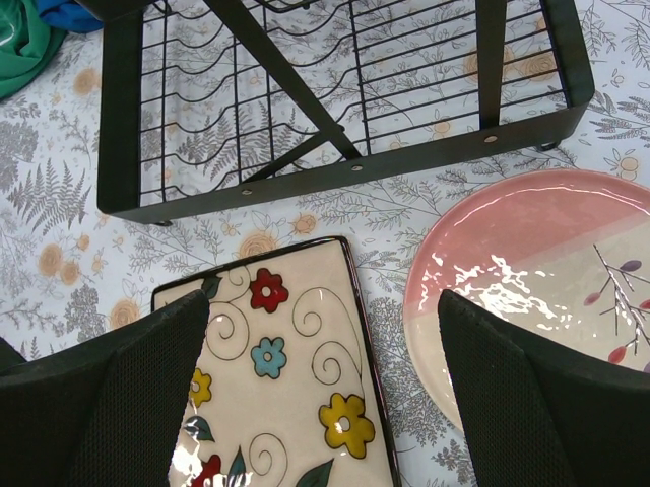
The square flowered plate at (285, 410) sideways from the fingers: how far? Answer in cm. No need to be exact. left by 3 centimeters
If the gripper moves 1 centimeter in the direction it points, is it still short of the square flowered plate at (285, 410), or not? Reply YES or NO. YES
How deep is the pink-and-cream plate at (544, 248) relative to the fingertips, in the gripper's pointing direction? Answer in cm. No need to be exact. 10 centimeters
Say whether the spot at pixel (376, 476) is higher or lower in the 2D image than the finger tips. lower
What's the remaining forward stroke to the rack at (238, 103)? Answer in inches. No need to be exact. 12 inches
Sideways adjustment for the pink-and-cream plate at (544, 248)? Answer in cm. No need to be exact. right by 16 centimeters
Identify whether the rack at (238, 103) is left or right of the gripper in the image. left
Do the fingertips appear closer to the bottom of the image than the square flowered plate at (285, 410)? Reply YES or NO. NO
